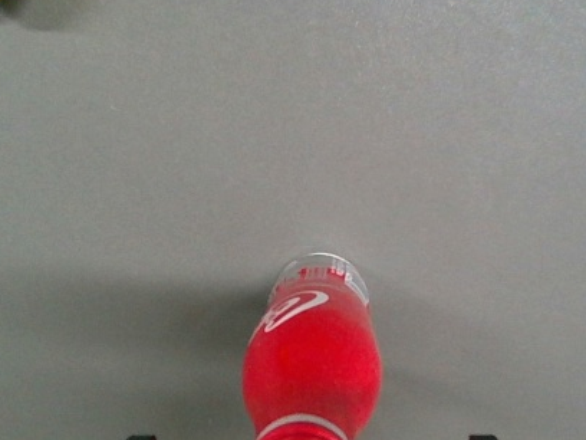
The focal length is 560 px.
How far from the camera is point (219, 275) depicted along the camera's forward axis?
12.09 inches

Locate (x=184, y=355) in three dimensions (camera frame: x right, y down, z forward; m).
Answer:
(-0.061, 0.077, 0.314)

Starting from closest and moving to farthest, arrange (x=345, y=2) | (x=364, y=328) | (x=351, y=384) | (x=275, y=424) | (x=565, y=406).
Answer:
(x=275, y=424) → (x=351, y=384) → (x=364, y=328) → (x=345, y=2) → (x=565, y=406)

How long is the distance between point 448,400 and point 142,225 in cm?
19.9

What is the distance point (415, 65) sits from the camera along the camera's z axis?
0.287m

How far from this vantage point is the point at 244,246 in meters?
0.304

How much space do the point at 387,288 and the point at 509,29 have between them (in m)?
0.150

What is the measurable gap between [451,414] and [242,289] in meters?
0.142

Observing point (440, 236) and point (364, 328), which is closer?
point (364, 328)

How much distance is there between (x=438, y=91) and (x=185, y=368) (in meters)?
0.206

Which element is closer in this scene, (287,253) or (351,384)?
(351,384)

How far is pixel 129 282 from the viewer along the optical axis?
12.21 inches

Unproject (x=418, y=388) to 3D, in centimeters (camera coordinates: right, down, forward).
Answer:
(7.3, 9.8, 31.0)

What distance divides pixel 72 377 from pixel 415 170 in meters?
0.225

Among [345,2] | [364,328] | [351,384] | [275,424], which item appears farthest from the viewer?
[345,2]

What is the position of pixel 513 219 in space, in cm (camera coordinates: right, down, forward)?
(12.1, 0.0, 29.4)

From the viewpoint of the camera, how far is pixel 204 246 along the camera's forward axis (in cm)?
30.5

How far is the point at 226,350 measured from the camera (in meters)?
0.312

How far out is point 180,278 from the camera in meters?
0.308

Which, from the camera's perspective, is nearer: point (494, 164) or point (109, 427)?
point (494, 164)

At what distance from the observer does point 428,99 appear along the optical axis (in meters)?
0.289

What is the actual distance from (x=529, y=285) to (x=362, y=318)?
0.139m

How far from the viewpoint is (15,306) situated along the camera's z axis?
31.5 cm
